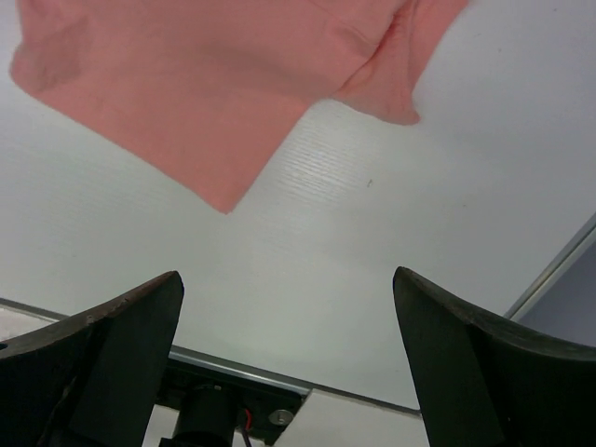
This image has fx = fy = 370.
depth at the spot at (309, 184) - 29.6 cm
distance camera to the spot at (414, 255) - 32.9 cm
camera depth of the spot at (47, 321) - 37.0 cm
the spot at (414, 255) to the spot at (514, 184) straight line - 9.9 cm
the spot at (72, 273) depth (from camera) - 34.4 cm
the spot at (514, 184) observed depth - 29.6 cm
